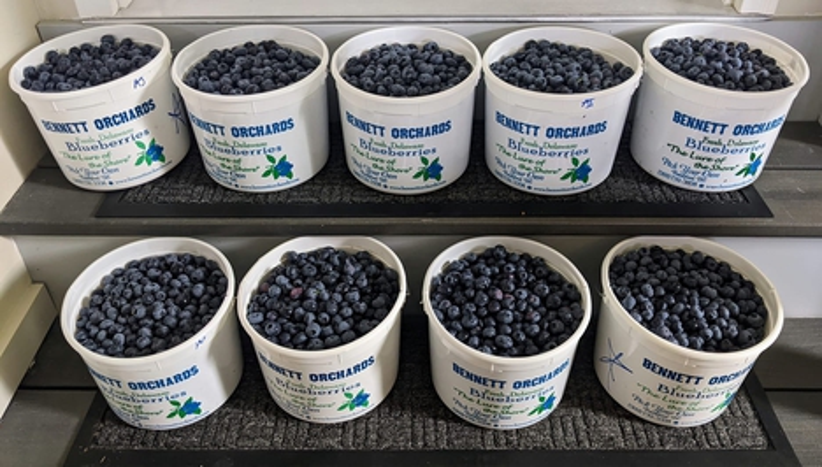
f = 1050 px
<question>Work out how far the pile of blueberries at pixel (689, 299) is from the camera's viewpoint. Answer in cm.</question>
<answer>approx. 115.6cm</answer>
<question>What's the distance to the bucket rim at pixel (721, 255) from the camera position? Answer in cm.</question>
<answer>approx. 120.8cm</answer>
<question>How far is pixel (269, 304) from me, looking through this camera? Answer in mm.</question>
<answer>approx. 1151mm</answer>
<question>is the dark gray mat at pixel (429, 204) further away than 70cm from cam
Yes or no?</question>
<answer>yes</answer>
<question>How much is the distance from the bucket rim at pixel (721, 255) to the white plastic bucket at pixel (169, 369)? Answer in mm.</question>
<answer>approx. 629mm</answer>
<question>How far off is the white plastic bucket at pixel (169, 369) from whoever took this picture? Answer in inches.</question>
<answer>approx. 43.8in</answer>
